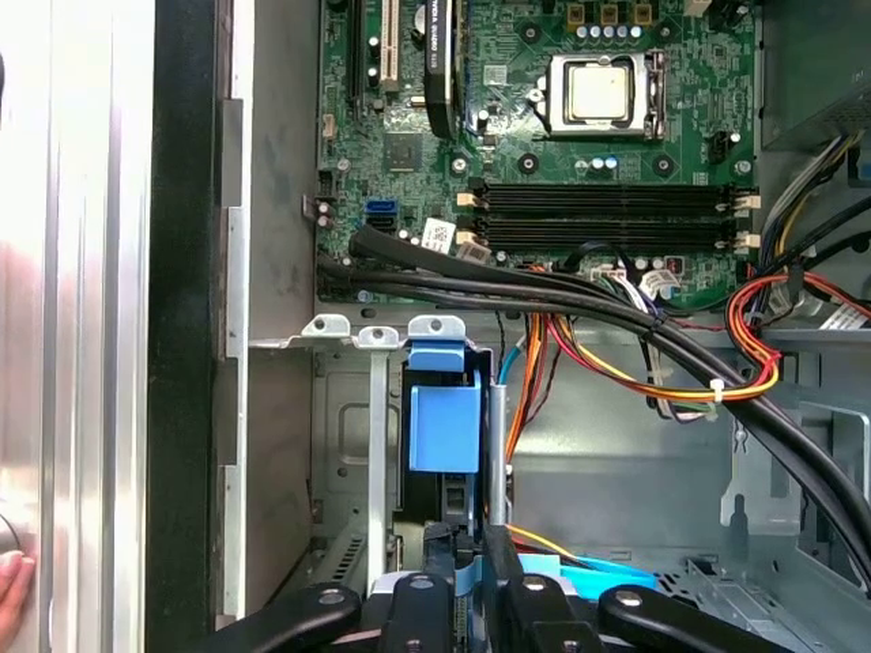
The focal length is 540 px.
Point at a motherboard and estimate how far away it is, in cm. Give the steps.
Location: (500, 132)
Endpoints: (320, 153), (753, 153)
Size in the image = 753 − 320 = 433 px
True size ≈ 24.4 cm
Depth = focal length × true size ÷ size in the image = 540 × 24.4 ÷ 433 = 30.4 cm
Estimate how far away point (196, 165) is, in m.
0.151
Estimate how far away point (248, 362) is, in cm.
15.9
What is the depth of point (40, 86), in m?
0.338
